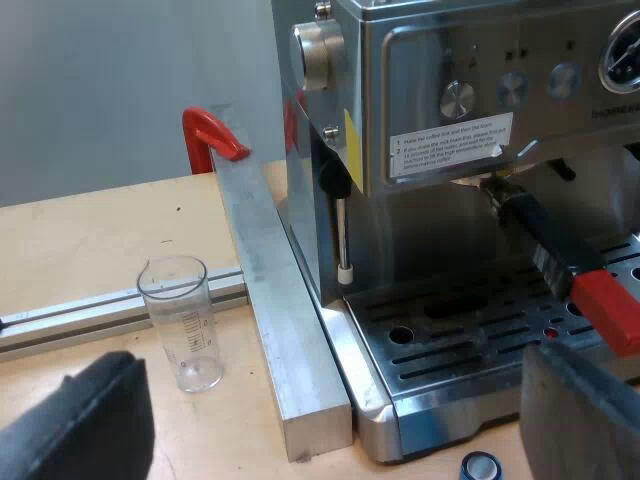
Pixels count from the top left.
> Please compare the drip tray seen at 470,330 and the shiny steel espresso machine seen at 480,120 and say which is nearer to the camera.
The shiny steel espresso machine.
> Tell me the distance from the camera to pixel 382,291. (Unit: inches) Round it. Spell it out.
Twenty inches.
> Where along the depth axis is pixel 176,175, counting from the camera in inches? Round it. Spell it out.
Thirty-seven inches.
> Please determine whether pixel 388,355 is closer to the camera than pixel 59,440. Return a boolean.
False
